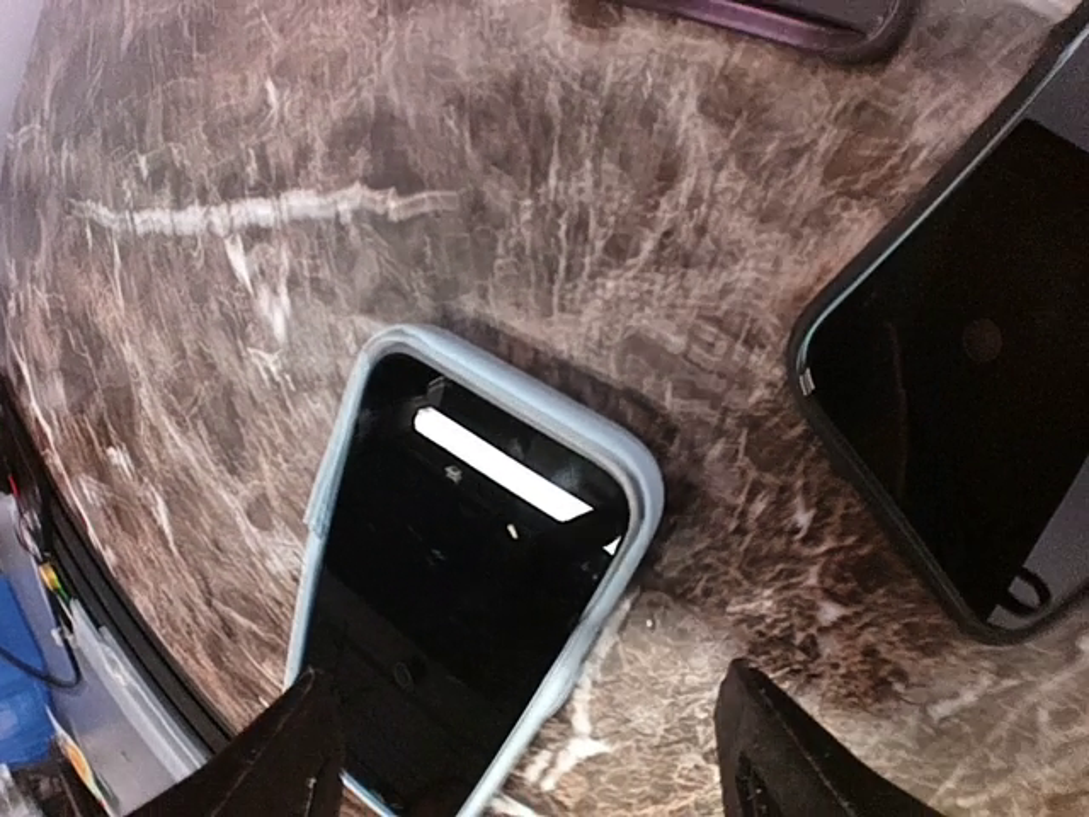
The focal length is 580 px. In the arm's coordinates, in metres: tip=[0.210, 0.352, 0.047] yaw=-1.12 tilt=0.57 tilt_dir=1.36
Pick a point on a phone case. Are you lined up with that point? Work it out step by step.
Phone case: at (909, 540)
Going straight down, the gripper lands at: (581, 649)
Error right in the image ≈ 0.060 m
Error up in the image ≈ 0.031 m
Image right, in the arm's axes = (cos(yaw), sin(yaw)) = (cos(-1.12), sin(-1.12)) = (0.436, -0.900)
Image up, in the arm's axes = (-sin(yaw), cos(yaw)) = (0.900, 0.436)
Move = error right × image right + error up × image up = 0.060 × (0.436, -0.900) + 0.031 × (0.900, 0.436) = (0.054, -0.040) m
Goal = tip + move = (0.210, 0.352) + (0.054, -0.040) = (0.264, 0.312) m
Distance to move = √(0.054² + (-0.040)²) = 0.067 m
Lined up (within 0.02 m)? 0.067 ≥ 0.02, so no
